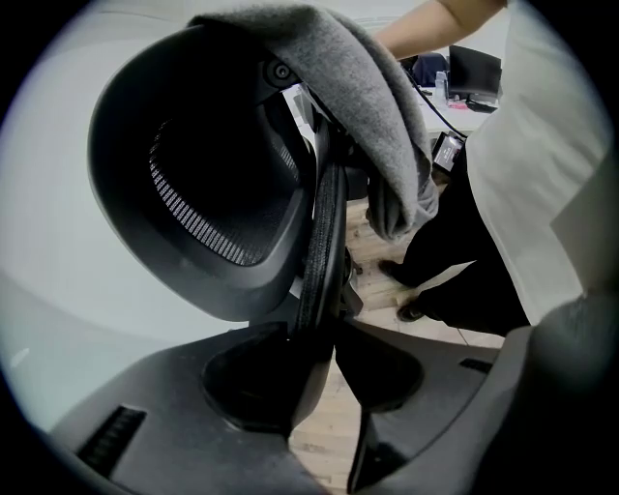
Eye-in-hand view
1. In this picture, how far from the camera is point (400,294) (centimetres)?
98.2 centimetres.
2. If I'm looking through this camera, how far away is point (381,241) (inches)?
49.0 inches.
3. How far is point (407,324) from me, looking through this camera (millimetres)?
868 millimetres.
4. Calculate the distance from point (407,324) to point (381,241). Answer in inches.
28.4 inches.
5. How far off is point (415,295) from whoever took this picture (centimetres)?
93.5 centimetres.
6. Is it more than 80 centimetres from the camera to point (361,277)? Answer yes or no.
Yes.
